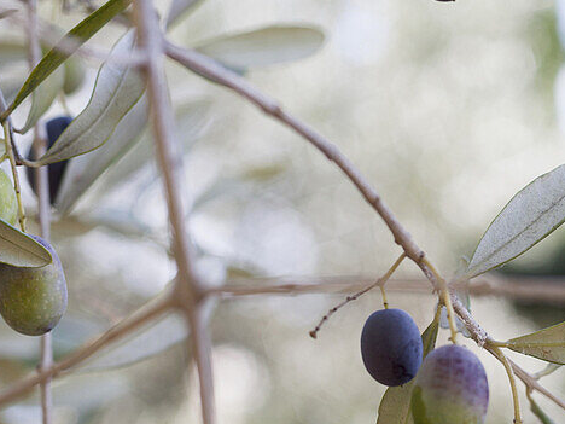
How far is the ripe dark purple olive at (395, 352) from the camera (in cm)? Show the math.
Edge pixels: (391, 308), (391, 387)
Actual size ≈ 2.2 cm
Size in pixels = 387 - 308 = 79 px
Focal length ≈ 1020 px
Depth = focal length * actual size / size in pixels = 1020 * 2.2 / 79 = 28.4 cm
